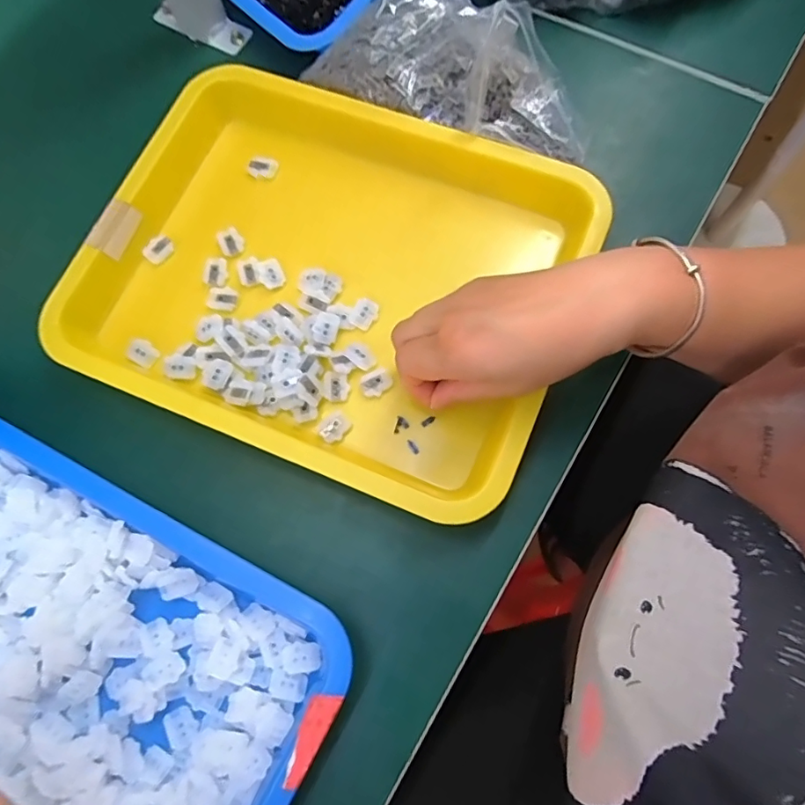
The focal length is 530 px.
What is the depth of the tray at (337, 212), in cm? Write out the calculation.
Edge pixels: (90, 229), (543, 403)
Actual size ~ 35.4 cm
Apparent size = sqrt((543 - 90)**2 + (403 - 229)**2) = 485 px
Depth = focal length * actual size / apparent size = 530 * 35.4 / 485 = 38.7 cm
